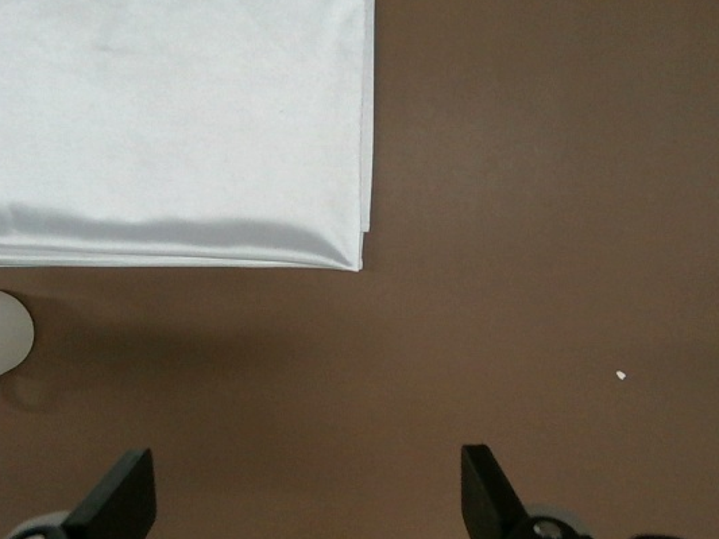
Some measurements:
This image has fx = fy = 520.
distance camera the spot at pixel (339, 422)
Around 556 mm
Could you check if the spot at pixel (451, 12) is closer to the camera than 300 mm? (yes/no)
No
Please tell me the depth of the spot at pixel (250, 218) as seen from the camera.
Around 518 mm
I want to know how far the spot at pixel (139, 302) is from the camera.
Around 531 mm
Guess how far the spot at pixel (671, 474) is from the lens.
Around 582 mm
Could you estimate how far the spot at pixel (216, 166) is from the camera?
Around 514 mm
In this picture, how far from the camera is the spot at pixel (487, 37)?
Around 516 mm
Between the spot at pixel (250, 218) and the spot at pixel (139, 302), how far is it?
Around 145 mm
